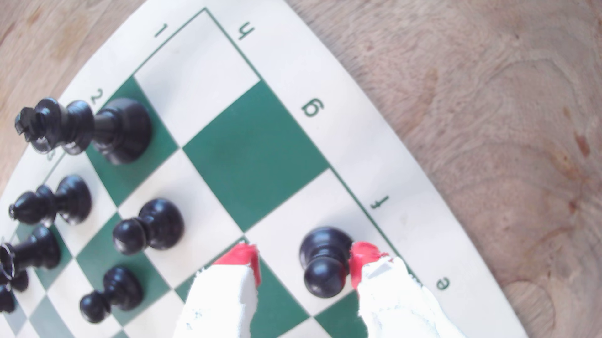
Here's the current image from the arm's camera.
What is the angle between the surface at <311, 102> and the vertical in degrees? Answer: roughly 90°
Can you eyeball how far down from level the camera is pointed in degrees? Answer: roughly 83°
